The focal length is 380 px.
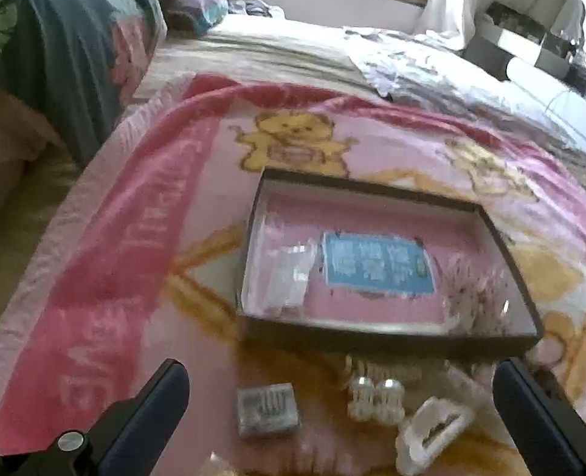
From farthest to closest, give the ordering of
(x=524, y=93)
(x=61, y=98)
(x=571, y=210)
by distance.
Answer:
(x=524, y=93) > (x=571, y=210) > (x=61, y=98)

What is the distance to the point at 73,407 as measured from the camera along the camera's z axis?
0.235 metres

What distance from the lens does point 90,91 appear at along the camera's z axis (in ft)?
1.307

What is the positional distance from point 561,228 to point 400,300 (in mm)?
409

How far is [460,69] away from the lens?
4.529 ft

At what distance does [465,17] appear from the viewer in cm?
221.0

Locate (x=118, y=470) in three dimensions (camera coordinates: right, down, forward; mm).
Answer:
(-42, 51, 67)

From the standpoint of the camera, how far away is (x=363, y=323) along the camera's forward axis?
0.337 meters

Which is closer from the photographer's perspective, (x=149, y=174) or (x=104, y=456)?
(x=104, y=456)

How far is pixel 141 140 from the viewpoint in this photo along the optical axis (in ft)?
1.666

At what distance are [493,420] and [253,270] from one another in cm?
26.7

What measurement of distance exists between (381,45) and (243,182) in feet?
4.051

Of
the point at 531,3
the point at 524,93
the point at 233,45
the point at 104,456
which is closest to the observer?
the point at 104,456

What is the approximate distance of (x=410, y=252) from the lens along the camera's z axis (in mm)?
417

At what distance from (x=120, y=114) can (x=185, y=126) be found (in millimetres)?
119

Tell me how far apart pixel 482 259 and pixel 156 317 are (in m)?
0.384

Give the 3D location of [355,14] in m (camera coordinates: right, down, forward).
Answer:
(0.424, -1.702, 2.458)

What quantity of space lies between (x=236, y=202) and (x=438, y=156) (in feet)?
1.311

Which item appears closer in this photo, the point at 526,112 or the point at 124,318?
the point at 124,318

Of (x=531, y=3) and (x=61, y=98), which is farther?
(x=531, y=3)

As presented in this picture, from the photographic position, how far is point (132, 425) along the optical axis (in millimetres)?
77

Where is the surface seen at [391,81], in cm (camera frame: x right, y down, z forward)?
(25.8, -43.4, 94.3)

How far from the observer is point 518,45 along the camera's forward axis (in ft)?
6.343
